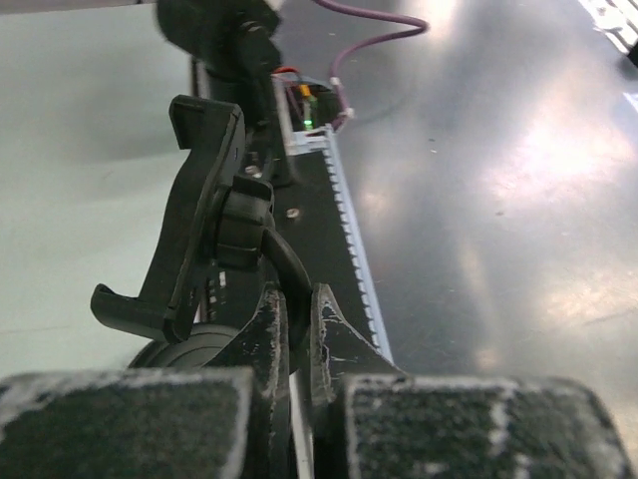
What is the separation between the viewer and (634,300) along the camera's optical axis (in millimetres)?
351

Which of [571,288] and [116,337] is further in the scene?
[571,288]

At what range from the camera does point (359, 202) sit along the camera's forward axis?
15.39 inches

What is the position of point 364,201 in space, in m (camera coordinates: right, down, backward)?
(0.041, -0.035, -0.391)

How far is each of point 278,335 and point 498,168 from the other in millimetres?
383

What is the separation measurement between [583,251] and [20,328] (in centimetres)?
46.3

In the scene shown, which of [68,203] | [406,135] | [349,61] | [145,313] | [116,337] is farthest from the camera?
[349,61]

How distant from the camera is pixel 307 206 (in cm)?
38.2

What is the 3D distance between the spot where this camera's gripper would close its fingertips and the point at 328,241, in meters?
0.216

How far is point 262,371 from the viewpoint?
7.5 cm

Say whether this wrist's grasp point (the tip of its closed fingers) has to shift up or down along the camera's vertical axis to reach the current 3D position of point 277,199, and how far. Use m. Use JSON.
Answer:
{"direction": "up", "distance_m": 0.054}

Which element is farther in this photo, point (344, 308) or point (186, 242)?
point (344, 308)

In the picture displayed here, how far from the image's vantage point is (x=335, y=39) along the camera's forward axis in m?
0.514

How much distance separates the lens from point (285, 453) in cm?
5.9

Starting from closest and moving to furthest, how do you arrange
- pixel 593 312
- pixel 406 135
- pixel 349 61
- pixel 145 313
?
pixel 145 313, pixel 593 312, pixel 406 135, pixel 349 61

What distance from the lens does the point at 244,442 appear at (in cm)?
3.8

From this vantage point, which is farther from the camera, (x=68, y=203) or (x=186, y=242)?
(x=68, y=203)

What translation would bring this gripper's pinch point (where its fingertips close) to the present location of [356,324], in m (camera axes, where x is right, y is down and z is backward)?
(0.034, 0.047, -0.178)

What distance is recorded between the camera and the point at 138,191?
391mm

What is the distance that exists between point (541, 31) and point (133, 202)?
1.730 ft

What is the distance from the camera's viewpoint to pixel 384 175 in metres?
0.408

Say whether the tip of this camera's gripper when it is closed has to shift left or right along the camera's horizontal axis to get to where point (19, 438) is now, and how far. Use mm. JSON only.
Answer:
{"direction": "left", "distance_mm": 16}

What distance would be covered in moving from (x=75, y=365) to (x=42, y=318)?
1.97 inches

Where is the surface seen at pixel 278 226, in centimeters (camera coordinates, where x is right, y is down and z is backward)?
(-3.5, -1.2, -36.9)

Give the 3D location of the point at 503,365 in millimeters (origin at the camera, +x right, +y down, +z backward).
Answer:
(137, 93, -318)

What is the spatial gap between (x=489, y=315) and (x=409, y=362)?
3.06 inches

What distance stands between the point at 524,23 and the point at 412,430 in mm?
645
